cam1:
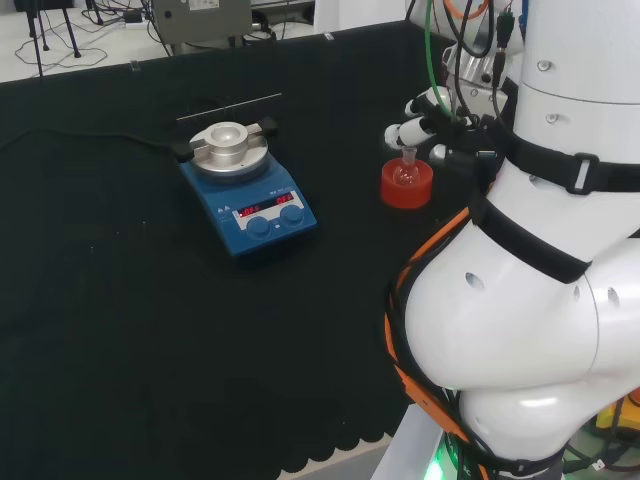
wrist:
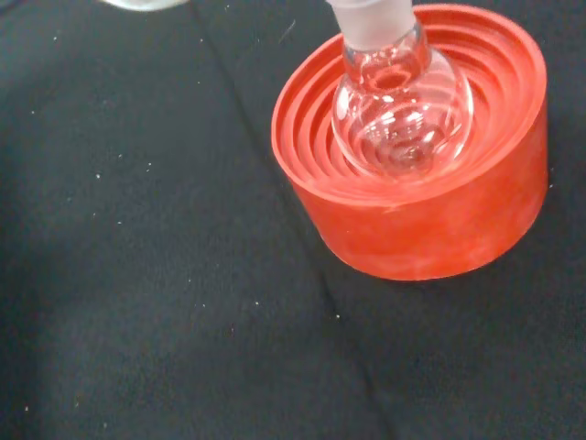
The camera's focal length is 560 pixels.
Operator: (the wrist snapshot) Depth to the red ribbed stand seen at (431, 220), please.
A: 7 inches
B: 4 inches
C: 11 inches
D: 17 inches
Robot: A: 7 inches
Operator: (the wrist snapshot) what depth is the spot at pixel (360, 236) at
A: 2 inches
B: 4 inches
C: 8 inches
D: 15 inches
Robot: C: 8 inches
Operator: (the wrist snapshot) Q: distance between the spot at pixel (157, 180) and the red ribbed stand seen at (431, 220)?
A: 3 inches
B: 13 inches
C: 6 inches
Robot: C: 6 inches
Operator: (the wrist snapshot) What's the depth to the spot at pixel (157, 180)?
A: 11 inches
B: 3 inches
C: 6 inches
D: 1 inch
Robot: A: 11 inches
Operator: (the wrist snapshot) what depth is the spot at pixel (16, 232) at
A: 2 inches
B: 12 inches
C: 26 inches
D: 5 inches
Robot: B: 12 inches
